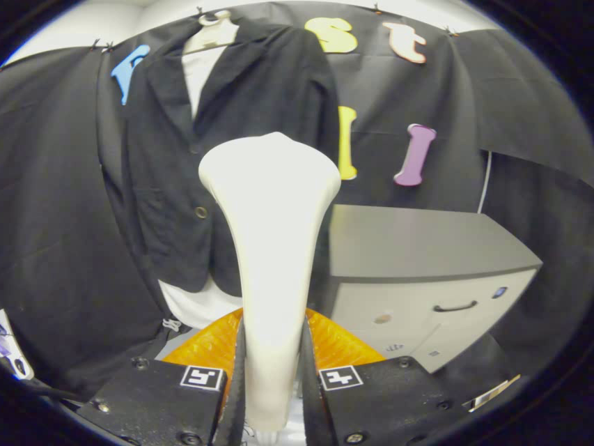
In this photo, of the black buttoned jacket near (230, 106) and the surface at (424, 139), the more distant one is the surface at (424, 139).
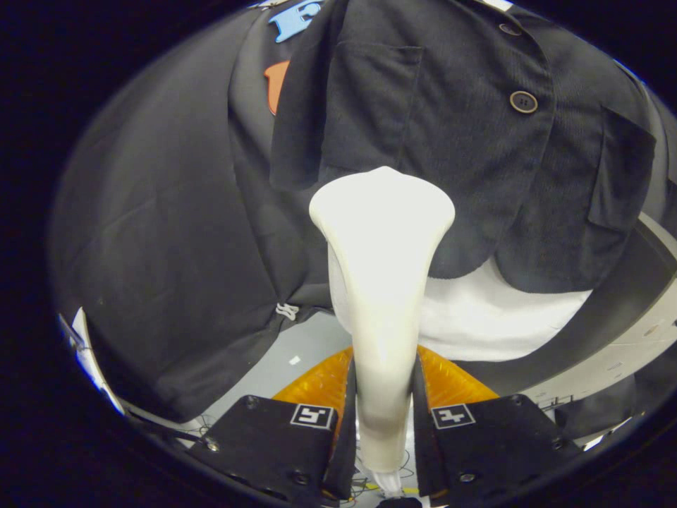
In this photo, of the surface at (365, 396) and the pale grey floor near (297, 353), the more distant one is the pale grey floor near (297, 353).
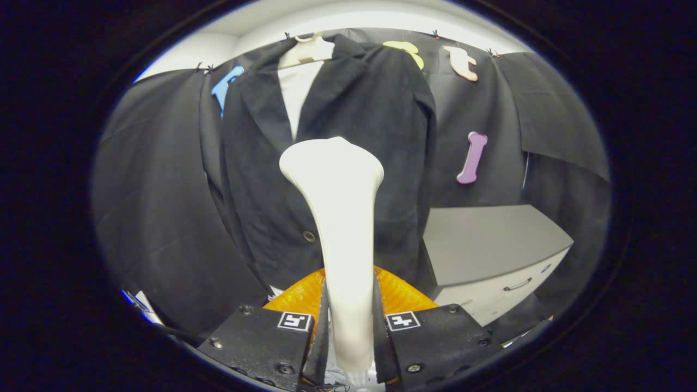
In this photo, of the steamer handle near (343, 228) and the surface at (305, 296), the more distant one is the steamer handle near (343, 228).
